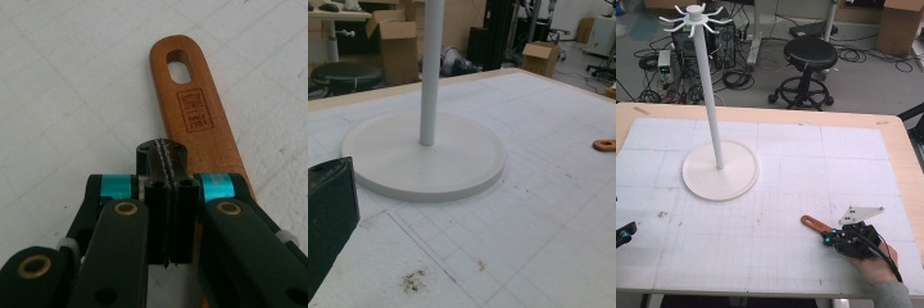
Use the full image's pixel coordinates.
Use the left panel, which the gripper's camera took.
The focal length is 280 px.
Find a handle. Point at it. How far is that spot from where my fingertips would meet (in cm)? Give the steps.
Where the fingertips would meet: at (152, 169), depth ≈ 11.2 cm
Handle: at (192, 101), depth ≈ 11.5 cm
Forward = object depth - fingertip depth = 11.5 - 11.2 = 0.3 cm
Right of the fingertips ≈ 1.7 cm
Down from the fingertips ≈ -2.8 cm
Total distance = √(forward² + right² + down²) = √(0.3² + 1.7² + (-2.8)²) = 3.3 cm
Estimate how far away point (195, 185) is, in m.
0.073
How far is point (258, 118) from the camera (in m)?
0.116
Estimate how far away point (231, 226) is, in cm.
6.2
